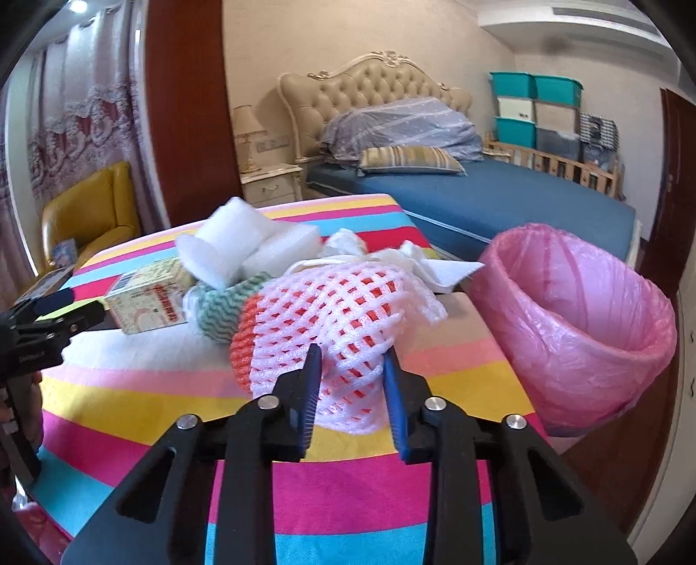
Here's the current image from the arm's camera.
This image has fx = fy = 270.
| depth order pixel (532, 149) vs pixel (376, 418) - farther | pixel (532, 149) |
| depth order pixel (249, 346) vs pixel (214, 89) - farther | pixel (214, 89) |
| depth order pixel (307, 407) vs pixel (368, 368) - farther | pixel (368, 368) |
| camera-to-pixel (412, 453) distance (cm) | 6.3 |
